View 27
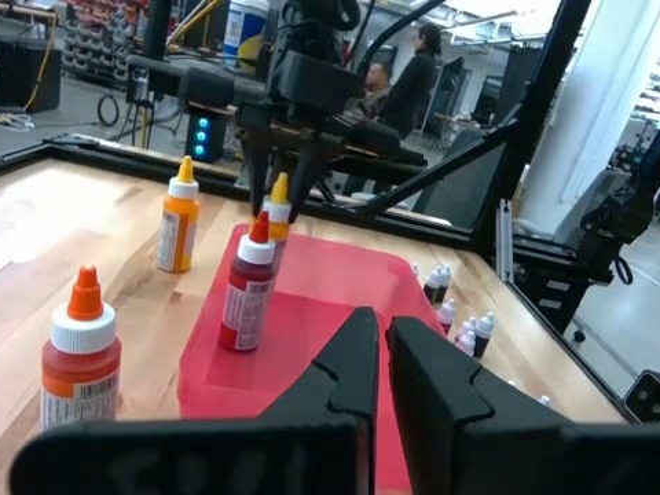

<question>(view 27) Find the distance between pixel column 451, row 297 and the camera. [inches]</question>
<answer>24.7</answer>
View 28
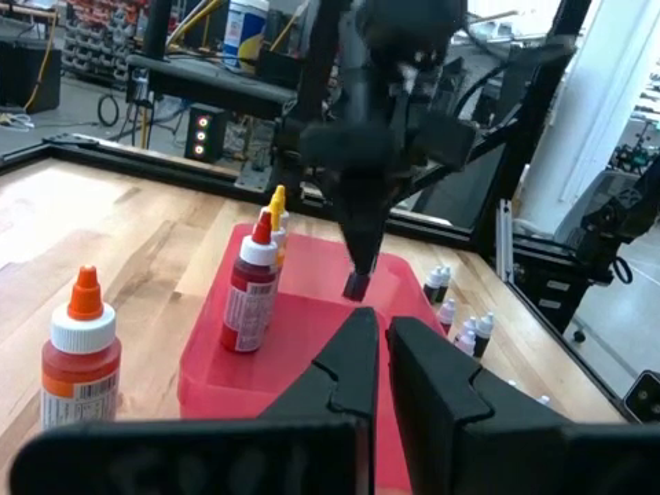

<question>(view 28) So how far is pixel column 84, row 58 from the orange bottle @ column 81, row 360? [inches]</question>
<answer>183.1</answer>
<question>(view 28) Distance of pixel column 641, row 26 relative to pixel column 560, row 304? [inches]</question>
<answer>139.1</answer>
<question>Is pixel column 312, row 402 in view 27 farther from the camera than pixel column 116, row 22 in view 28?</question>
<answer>no</answer>
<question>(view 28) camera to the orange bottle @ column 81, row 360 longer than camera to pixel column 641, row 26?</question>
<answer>no</answer>
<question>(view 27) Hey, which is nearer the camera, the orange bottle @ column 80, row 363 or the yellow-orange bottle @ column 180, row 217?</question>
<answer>orange bottle</answer>
